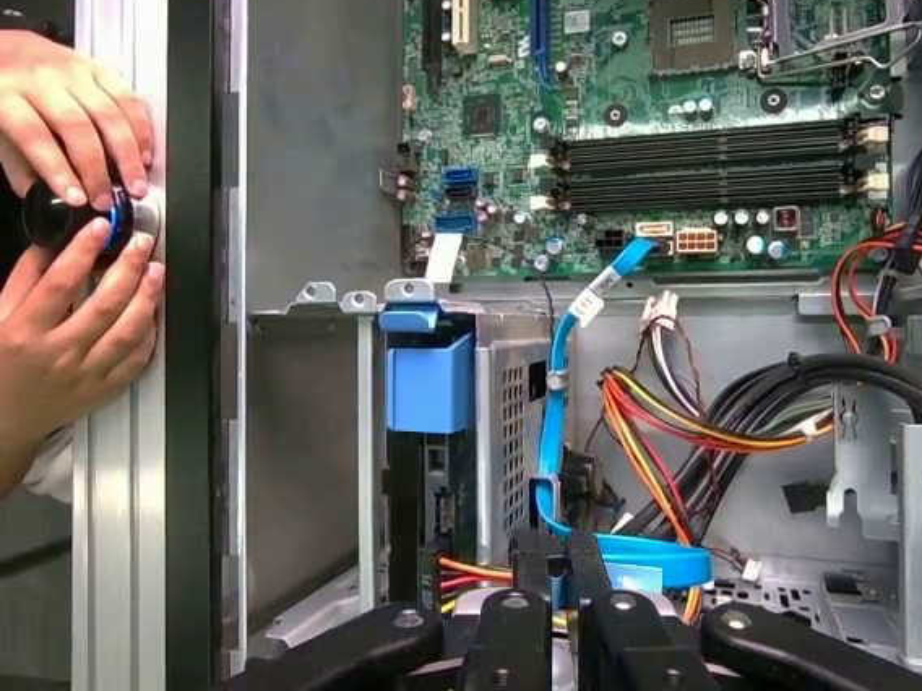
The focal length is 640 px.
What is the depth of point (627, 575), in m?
0.162
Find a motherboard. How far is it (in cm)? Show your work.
Position in the image: (596, 99)
Edge pixels: (403, 95), (890, 95)
Apparent size = 890 − 403 = 487 px
Real size ≈ 24.1 cm
Distance = focal length × real size / apparent size = 640 × 24.1 / 487 = 31.7 cm
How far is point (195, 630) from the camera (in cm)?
20.5
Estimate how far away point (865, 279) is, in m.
0.288
